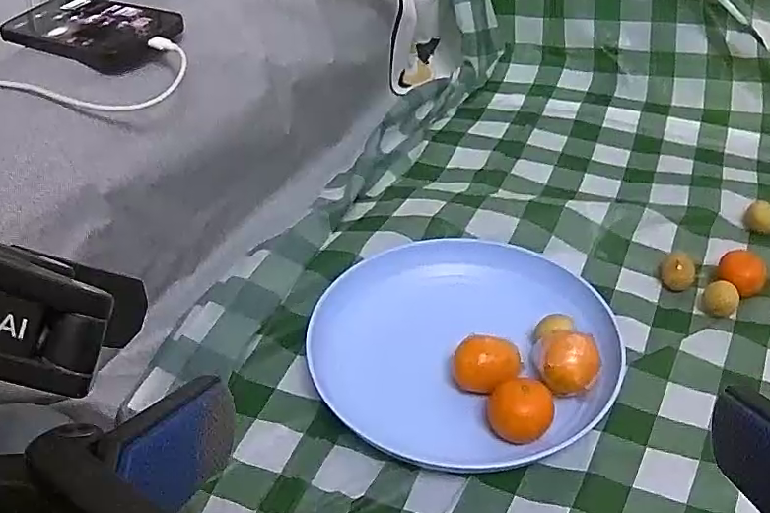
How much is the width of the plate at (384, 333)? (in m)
0.196 m
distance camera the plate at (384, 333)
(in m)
0.477 m
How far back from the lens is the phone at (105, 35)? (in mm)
466 mm
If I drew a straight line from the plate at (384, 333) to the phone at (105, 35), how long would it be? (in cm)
28.8 cm
